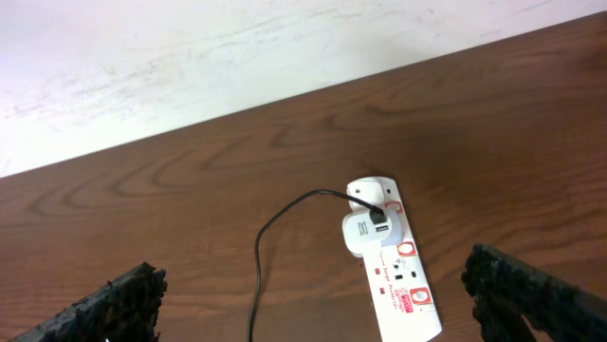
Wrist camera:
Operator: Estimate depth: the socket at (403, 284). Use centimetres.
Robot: Approximately 35.2 cm.
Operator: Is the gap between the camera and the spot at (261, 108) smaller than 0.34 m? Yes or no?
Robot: No.
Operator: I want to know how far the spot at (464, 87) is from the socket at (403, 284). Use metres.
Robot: Approximately 0.324 m.
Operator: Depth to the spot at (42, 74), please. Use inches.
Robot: Approximately 18.8 in.
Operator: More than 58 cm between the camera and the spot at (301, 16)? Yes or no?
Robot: No.
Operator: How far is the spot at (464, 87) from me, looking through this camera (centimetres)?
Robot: Approximately 48.3 cm.
